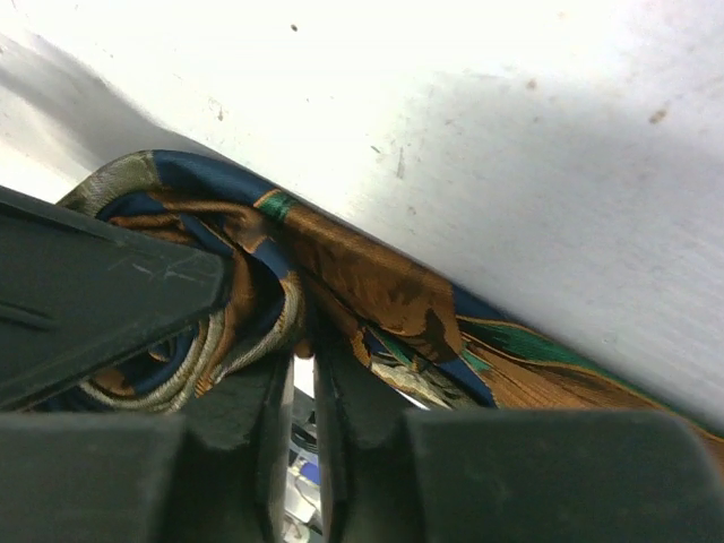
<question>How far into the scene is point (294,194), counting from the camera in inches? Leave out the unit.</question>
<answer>4</answer>
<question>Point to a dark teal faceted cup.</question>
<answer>not in this picture</answer>
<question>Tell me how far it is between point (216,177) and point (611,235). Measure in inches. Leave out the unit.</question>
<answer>3</answer>
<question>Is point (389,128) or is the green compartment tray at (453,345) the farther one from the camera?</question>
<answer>not in the image</answer>
